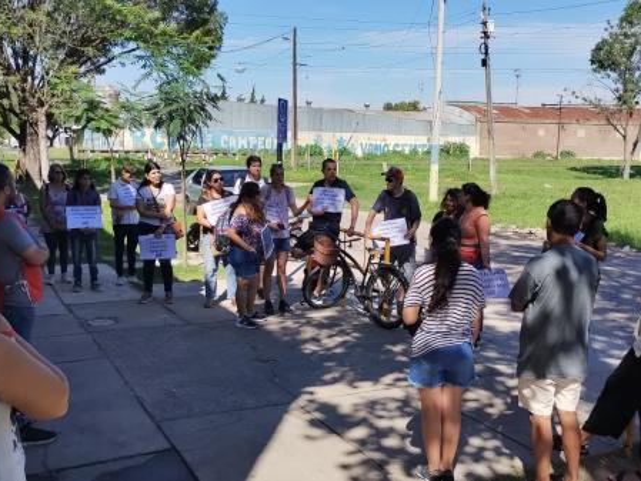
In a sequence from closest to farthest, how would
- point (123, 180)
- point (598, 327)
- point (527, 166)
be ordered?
point (598, 327), point (123, 180), point (527, 166)

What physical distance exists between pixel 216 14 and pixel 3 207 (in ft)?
111

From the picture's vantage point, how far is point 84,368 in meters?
6.41

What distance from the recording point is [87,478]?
14.3 ft

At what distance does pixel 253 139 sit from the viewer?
211 ft

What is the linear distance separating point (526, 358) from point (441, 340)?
0.50m

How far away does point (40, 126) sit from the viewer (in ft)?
94.3

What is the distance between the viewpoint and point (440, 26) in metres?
21.9

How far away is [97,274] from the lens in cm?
1047

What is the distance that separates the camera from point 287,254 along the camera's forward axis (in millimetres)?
8976

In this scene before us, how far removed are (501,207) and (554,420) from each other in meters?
17.0

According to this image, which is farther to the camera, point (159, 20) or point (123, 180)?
point (159, 20)

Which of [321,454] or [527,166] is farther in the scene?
[527,166]

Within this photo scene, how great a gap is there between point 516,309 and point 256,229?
4.09 metres

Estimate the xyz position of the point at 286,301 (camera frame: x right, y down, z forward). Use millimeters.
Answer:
(-423, 760, 8930)

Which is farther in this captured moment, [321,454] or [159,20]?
[159,20]

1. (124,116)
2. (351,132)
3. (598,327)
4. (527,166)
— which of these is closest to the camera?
(598,327)

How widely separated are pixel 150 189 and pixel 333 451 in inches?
212

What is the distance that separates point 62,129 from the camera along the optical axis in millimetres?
36009

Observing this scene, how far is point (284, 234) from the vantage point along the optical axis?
882 cm

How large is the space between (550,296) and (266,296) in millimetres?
5049

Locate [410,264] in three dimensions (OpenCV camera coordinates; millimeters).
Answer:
(1048, 283, 8356)

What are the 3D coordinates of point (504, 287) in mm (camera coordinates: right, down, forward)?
(1728, 442, 6711)
